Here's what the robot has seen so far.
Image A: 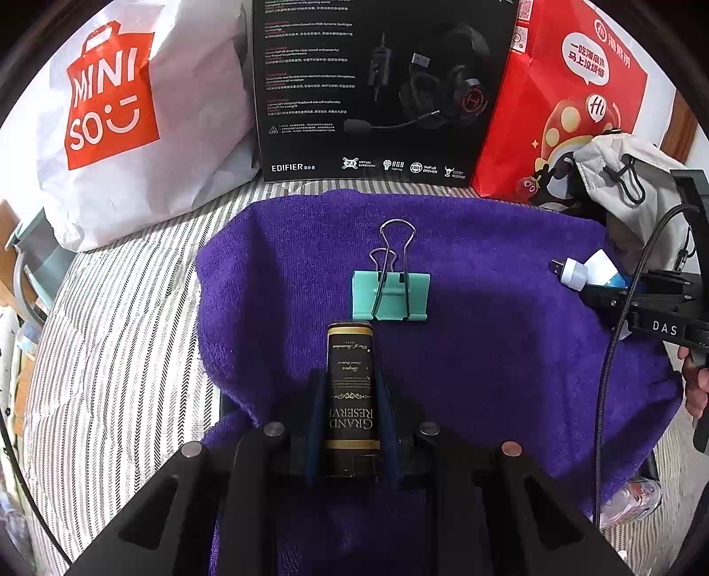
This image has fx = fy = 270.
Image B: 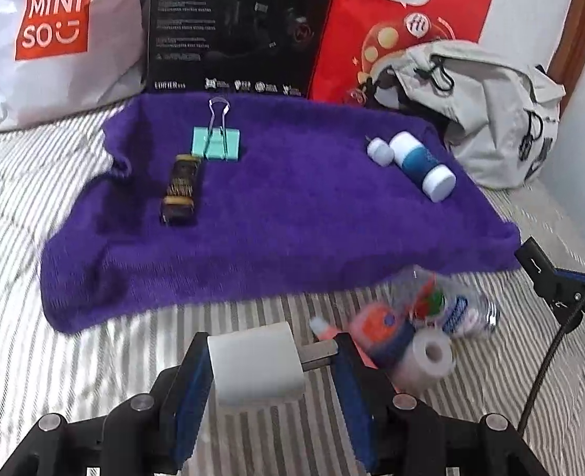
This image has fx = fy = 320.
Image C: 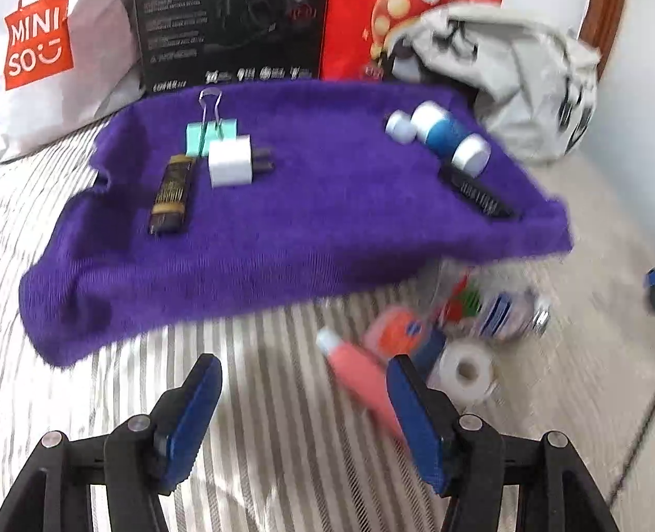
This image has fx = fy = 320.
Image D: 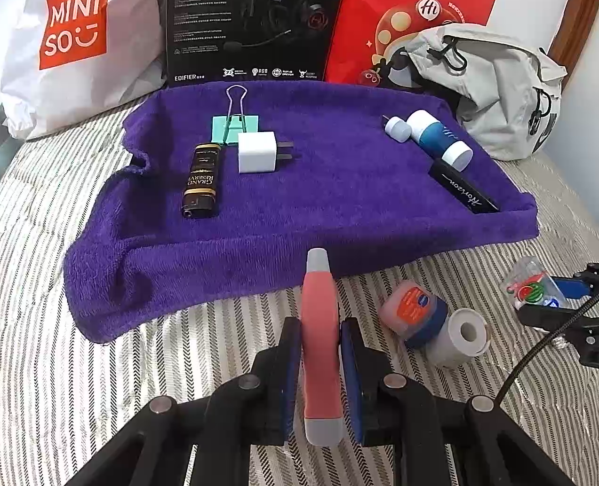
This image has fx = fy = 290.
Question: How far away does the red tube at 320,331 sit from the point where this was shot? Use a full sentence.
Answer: The range from the camera to the red tube at 320,331 is 0.116 meters.

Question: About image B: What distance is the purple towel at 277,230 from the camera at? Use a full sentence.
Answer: The z-distance from the camera to the purple towel at 277,230 is 0.231 meters.

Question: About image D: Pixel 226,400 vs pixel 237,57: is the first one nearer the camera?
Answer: Yes

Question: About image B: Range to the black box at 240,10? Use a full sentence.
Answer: The depth at the black box at 240,10 is 0.302 meters.

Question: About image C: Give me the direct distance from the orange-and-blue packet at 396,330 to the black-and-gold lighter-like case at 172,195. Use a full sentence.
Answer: The segment joining the orange-and-blue packet at 396,330 and the black-and-gold lighter-like case at 172,195 has a length of 0.161 meters.

